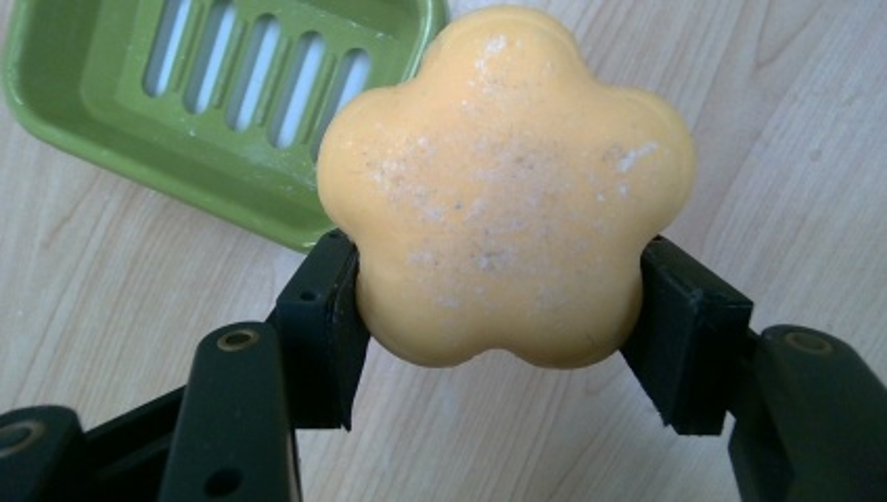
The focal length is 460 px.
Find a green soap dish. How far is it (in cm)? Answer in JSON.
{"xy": [189, 90], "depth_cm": 16.3}
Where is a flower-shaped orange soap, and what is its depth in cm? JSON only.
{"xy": [507, 170], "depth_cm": 6.4}
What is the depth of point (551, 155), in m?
0.064
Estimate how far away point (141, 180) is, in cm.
14.0
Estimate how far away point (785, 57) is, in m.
0.151
